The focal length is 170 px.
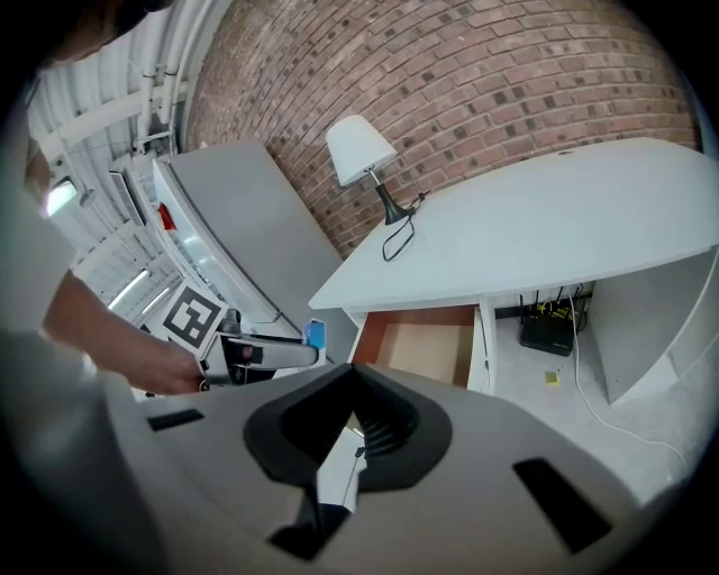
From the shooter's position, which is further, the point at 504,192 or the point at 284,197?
the point at 284,197

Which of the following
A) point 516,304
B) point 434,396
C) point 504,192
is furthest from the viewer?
point 516,304

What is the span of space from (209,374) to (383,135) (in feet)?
2.811

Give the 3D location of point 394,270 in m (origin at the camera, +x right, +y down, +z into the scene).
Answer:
(0.066, -0.024, 0.299)

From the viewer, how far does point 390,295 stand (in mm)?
244

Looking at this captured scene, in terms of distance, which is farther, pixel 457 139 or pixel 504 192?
pixel 457 139

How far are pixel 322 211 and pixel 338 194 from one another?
162 millimetres

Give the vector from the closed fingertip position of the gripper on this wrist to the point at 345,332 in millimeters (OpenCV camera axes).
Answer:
(-64, 227, 832)

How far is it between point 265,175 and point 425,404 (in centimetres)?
102.0

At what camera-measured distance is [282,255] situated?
0.738 metres

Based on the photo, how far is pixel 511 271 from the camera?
147 millimetres

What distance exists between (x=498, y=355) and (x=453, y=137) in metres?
0.961

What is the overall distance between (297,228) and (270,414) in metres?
0.884

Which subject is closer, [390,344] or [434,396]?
[434,396]

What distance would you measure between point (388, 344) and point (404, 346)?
5.9 centimetres

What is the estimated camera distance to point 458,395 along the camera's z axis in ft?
0.208

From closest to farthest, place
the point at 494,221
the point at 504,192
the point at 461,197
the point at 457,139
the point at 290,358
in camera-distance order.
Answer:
the point at 290,358 → the point at 494,221 → the point at 504,192 → the point at 461,197 → the point at 457,139

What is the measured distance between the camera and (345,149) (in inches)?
16.86

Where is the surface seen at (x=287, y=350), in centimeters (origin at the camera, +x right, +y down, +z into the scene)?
(-8.2, 7.8, 18.1)

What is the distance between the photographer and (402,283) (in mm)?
252

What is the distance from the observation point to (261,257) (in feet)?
2.168

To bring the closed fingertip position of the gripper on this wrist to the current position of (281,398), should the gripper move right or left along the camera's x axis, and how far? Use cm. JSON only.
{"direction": "left", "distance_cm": 2.7}

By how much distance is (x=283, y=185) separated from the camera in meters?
0.793

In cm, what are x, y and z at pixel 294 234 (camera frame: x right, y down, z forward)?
(-31.6, -24.9, 80.6)

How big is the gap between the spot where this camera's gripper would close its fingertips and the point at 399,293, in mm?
150

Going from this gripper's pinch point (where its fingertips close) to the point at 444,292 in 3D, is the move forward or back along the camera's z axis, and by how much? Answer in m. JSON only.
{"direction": "forward", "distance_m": 0.084}

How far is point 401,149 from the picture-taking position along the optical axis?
56.8 cm
